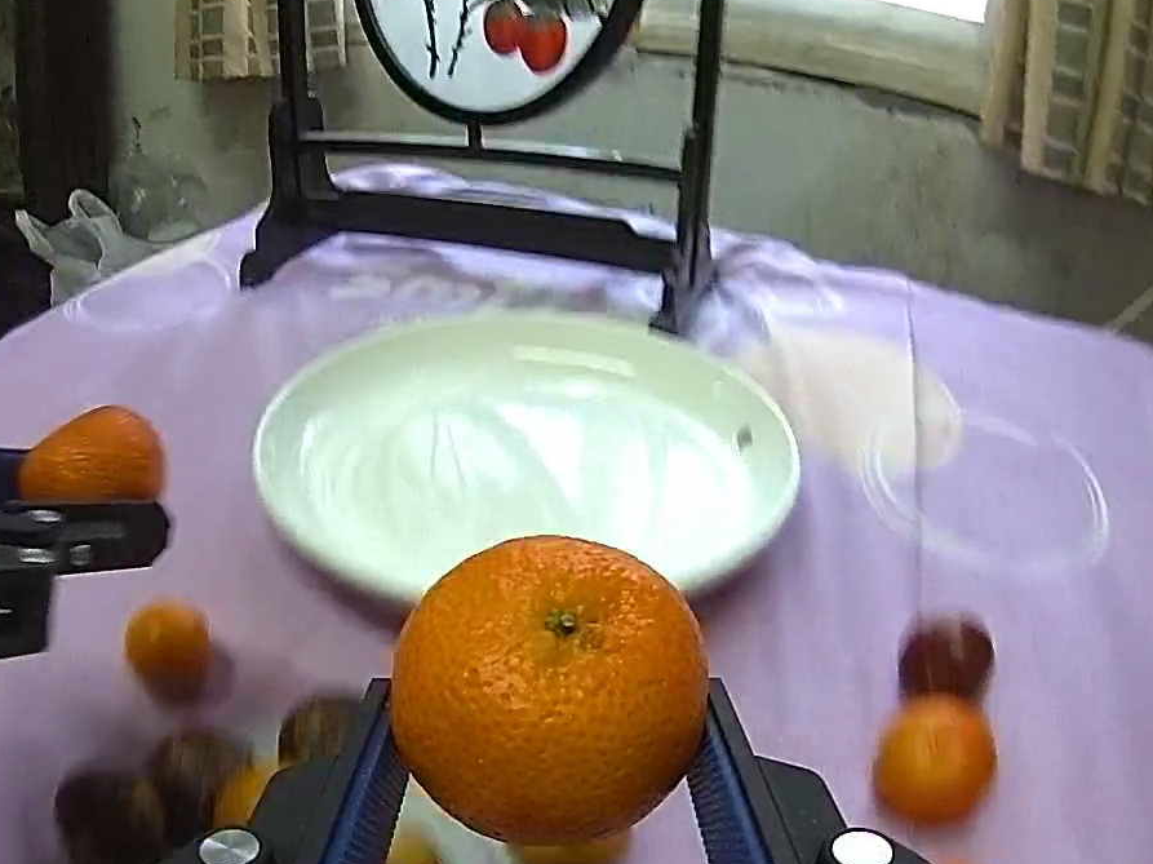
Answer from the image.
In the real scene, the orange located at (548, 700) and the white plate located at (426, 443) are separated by 320 millimetres, point to point.
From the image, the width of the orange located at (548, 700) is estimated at 42 millimetres.
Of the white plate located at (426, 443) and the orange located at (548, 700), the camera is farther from the white plate.
